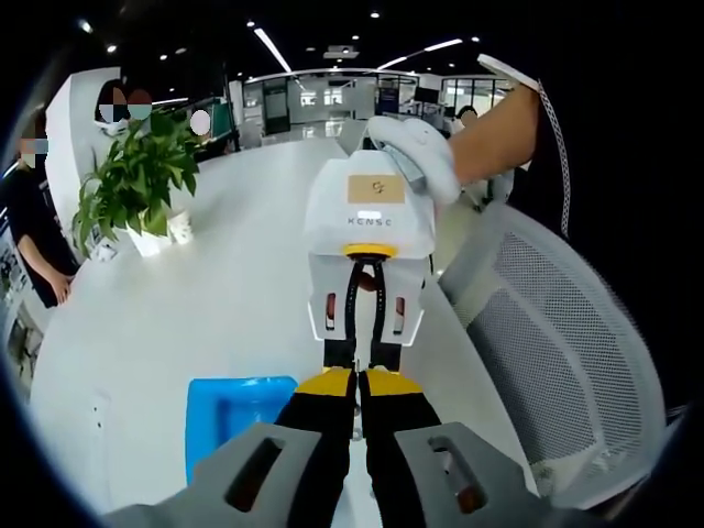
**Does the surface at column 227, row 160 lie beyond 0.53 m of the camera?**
yes

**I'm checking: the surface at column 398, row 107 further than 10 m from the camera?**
no

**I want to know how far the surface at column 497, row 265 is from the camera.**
0.288 m, roughly.

